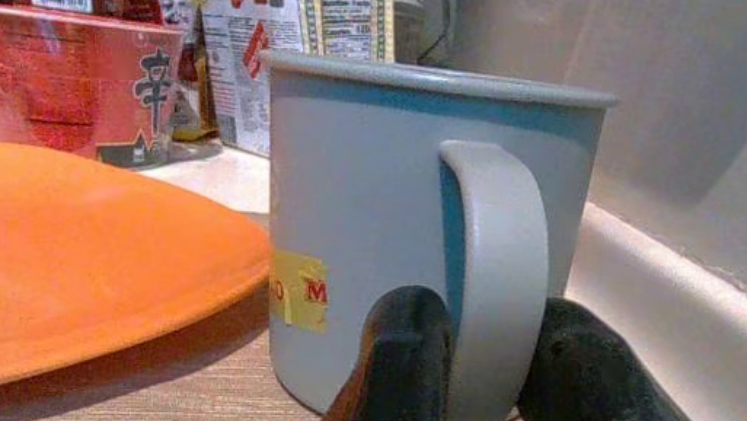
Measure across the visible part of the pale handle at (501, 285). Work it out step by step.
Actual span ≈ 1.2 cm
Opposite edges: (463, 286), (546, 285)
Apparent span = √((546 − 463)² + (286 − 285)²) = 83 px
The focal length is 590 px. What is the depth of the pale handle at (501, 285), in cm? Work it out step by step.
Depth = focal length × actual span ÷ apparent span = 590 × 1.2 ÷ 83 = 8.5 cm
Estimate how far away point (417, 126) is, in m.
0.104
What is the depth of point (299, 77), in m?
0.114
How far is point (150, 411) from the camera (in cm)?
13.0
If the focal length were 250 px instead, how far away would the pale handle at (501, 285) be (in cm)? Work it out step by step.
Depth = focal length × actual span ÷ apparent span = 250 × 1.2 ÷ 83 = 3.6 cm
